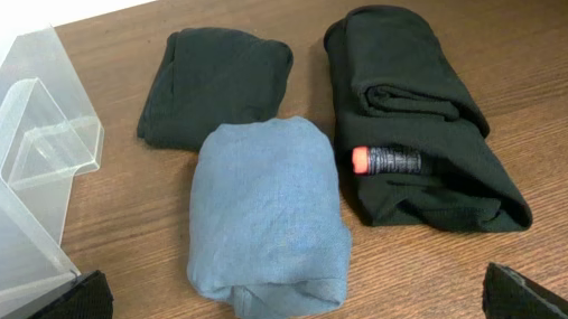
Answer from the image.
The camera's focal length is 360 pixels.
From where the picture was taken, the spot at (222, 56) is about 30.6 cm away.
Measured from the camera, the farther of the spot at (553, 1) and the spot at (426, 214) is the spot at (553, 1).
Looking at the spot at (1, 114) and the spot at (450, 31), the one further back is the spot at (450, 31).
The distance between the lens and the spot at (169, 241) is 26.1 cm.
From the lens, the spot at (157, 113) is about 30.4 cm away.
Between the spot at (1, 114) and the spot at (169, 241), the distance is 13.1 cm.
